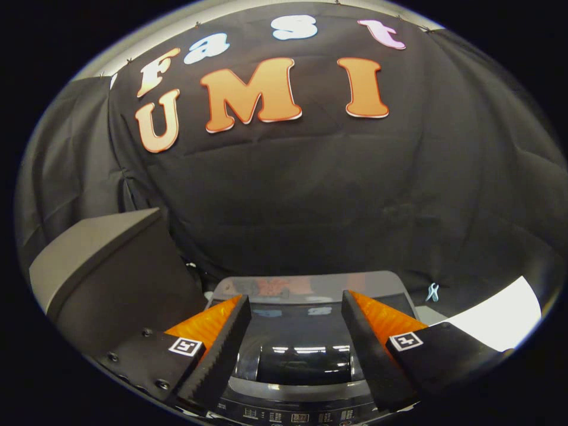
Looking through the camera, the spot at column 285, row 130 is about 652mm away.
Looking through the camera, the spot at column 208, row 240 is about 980mm away.
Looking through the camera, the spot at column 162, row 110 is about 673mm away.
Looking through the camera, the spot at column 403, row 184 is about 650mm away.
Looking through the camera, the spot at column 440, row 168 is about 578mm away.
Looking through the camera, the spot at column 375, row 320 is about 93mm away.
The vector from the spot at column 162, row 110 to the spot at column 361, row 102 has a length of 885mm.
